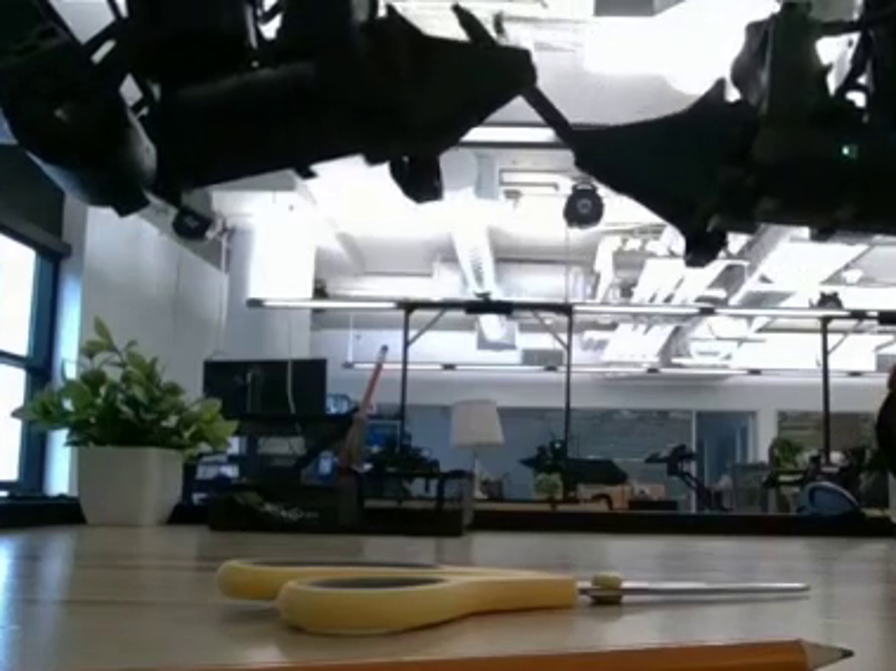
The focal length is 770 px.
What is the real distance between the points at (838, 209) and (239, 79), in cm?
32.6
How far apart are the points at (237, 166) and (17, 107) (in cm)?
10.6
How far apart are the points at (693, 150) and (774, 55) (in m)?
0.079
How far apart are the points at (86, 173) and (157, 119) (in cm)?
4.8
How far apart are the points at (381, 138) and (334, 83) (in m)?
0.094
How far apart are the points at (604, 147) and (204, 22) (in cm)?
22.9
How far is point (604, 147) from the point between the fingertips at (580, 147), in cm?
1.6
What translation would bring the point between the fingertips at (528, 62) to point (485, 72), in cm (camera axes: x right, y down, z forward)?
-2.3, 1.1, -1.2
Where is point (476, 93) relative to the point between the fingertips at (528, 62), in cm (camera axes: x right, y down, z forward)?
-2.8, 2.1, -0.9
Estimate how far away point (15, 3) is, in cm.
40.8
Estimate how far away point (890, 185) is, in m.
0.397
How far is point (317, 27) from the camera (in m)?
0.342
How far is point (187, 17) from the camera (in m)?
0.420
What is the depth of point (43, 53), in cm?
39.9
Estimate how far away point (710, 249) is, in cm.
47.2
